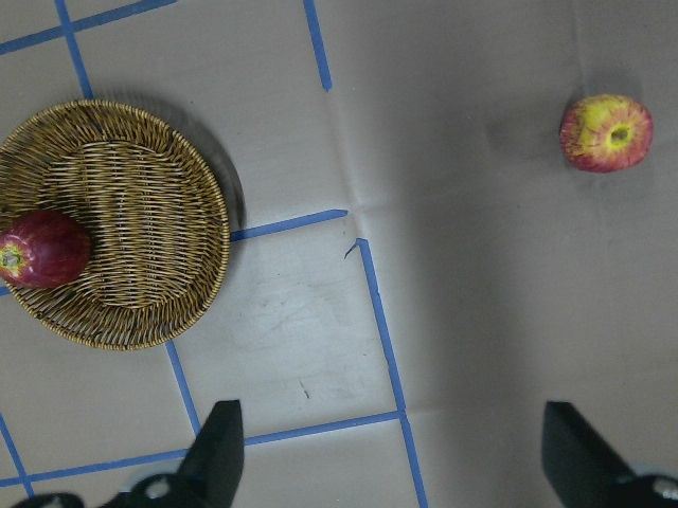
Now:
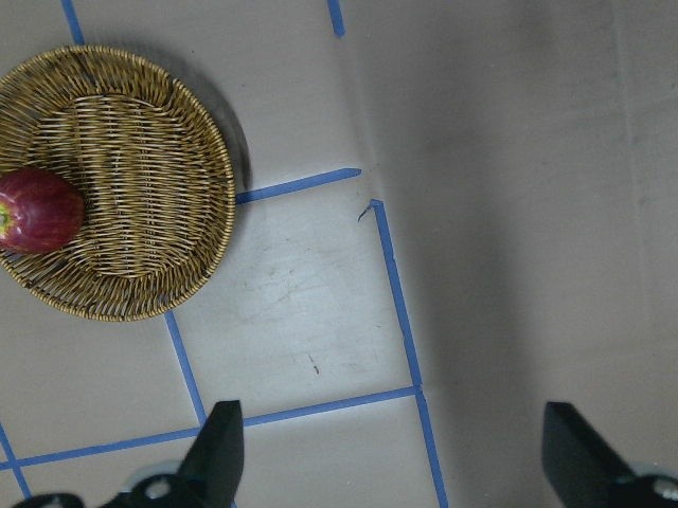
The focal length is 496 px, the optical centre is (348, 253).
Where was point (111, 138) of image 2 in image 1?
[116, 180]
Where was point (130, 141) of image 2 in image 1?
[134, 183]
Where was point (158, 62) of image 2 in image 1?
[159, 115]
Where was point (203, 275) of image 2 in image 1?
[200, 308]
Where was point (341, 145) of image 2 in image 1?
[329, 188]
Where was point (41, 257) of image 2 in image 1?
[51, 289]
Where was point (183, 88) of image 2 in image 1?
[182, 139]
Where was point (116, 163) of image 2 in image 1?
[120, 203]
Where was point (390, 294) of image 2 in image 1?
[375, 325]
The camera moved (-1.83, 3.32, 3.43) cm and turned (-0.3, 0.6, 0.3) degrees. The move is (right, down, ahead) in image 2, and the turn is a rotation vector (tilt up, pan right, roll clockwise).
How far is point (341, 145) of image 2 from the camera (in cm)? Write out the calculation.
In image 1: (329, 188)
Lens distortion: small
With the camera's turn undone = (329, 188) rotated by (0.3, -0.6, -0.3) degrees = (323, 185)
Disparity in y = 185 - 145 = 40 px
Pixels from centre = 185 - 253 = -68 px
Depth = (focal length * move down - pixels from centre * move ahead) / disparity = (496 * 3.32 - (-68) * 3.43) / 40 = (1646.72 - (-233.24)) / 40 = 1879.96 / 40 = 47.0 cm
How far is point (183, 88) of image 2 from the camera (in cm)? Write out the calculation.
In image 1: (182, 139)
Lens distortion: small
With the camera's turn undone = (182, 139) rotated by (0.3, -0.6, -0.3) degrees = (175, 137)
Disparity in y = 137 - 88 = 49 px
Pixels from centre = 137 - 253 = -116 px
Depth = (focal length * move down - pixels from centre * move ahead) / disparity = (496 * 3.32 - (-116) * 3.43) / 49 = (1646.72 - (-397.88)) / 49 = 2044.6 / 49 = 41.7 cm
